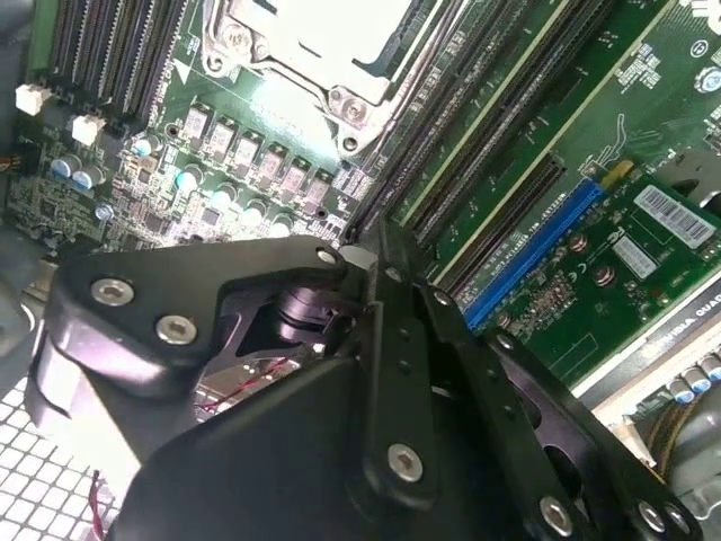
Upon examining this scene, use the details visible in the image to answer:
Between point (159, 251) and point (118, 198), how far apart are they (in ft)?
0.406

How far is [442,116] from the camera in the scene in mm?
161

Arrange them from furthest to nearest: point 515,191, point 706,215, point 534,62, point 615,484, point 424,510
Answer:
1. point 515,191
2. point 534,62
3. point 706,215
4. point 615,484
5. point 424,510

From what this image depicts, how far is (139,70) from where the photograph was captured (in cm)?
16.1

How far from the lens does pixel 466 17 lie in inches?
5.70

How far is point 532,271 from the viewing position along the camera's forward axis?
0.178m

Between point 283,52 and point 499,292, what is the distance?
0.126 metres

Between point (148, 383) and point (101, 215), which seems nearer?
point (148, 383)

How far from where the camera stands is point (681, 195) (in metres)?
0.129

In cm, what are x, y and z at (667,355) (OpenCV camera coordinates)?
(13.7, 3.9, 19.6)

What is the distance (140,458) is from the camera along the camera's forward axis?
0.205 ft

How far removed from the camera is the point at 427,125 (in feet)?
0.536

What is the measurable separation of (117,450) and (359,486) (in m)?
0.036

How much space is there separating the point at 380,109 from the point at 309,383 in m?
0.113

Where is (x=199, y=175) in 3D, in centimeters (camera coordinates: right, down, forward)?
(-6.4, -3.7, 18.0)

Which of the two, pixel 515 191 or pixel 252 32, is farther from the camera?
pixel 515 191

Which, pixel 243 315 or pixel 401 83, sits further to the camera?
pixel 401 83

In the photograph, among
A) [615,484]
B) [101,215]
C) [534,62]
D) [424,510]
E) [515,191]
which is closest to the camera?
[424,510]

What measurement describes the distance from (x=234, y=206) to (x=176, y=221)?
2.9 centimetres

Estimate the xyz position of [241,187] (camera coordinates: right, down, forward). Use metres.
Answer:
(-0.048, -0.033, 0.183)

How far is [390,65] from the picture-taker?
15.1 cm

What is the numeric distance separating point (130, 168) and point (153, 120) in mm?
25

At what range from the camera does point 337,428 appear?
74 millimetres
